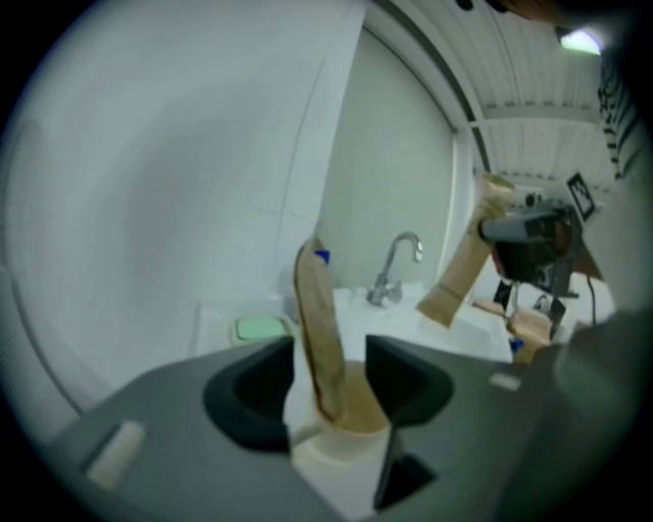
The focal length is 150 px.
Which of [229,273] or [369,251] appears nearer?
[229,273]

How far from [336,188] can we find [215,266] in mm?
489

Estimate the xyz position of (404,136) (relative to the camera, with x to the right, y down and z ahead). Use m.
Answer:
(0.465, -0.761, 0.725)

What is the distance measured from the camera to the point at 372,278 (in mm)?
798

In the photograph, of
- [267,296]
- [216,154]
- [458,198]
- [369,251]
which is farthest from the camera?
[458,198]

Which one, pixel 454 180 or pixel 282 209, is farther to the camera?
pixel 454 180

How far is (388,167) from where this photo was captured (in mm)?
697

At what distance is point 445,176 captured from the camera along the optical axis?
1.13 m

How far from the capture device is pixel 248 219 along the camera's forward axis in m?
0.30

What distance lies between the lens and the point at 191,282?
0.845 feet

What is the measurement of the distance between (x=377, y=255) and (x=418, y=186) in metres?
0.61

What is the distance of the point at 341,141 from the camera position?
1.733ft

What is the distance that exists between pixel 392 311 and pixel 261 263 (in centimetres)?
46.3

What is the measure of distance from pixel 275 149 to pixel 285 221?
0.17 meters

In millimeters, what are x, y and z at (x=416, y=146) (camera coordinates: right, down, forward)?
(598, -775, 810)

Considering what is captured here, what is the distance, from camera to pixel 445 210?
1.24m

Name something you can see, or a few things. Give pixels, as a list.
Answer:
- toothbrush (317, 327)

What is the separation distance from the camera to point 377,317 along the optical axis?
0.45m
